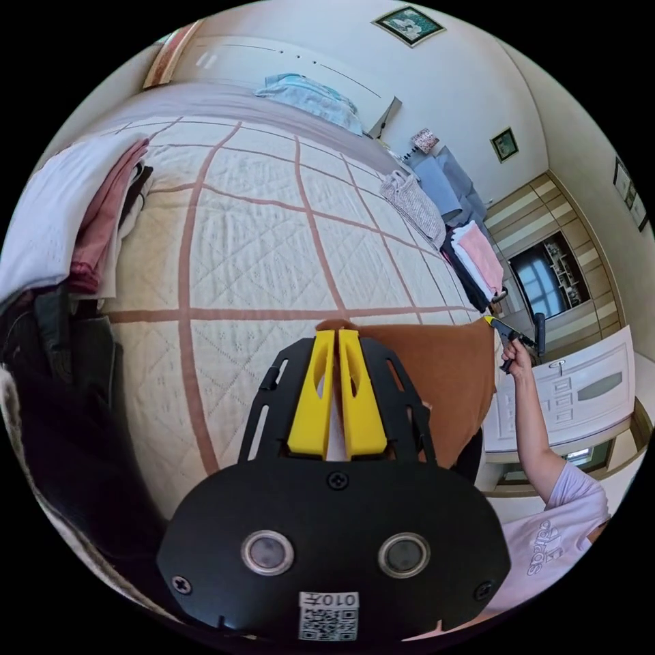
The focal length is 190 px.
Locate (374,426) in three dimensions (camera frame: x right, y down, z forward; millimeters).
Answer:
(17, 36, 68)

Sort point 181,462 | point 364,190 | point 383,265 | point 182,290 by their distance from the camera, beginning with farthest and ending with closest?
1. point 364,190
2. point 383,265
3. point 182,290
4. point 181,462

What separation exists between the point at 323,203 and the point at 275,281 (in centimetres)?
23.9

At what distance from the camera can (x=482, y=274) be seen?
0.61m

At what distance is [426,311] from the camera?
407mm

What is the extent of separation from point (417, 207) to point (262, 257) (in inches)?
27.27

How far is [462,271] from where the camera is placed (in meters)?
0.65

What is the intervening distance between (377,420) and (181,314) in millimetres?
195

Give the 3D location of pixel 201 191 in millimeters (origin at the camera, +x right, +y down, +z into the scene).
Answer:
(-196, -217, 201)

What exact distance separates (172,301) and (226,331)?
0.220 ft

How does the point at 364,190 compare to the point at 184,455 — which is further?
the point at 364,190

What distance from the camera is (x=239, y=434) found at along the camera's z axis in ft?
0.49

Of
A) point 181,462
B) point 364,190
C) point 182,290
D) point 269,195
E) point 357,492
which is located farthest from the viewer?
point 364,190

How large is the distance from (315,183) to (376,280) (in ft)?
0.91

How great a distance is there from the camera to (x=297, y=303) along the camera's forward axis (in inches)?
9.12

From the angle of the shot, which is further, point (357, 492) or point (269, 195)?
point (269, 195)

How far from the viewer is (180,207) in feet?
0.58

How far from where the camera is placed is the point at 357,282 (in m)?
0.31

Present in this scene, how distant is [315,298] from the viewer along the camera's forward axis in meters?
0.25

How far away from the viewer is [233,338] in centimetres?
17.7

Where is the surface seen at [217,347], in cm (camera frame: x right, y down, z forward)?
(-10.9, 1.3, 16.6)

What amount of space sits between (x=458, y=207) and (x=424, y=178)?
581mm

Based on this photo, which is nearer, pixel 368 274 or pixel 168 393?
pixel 168 393
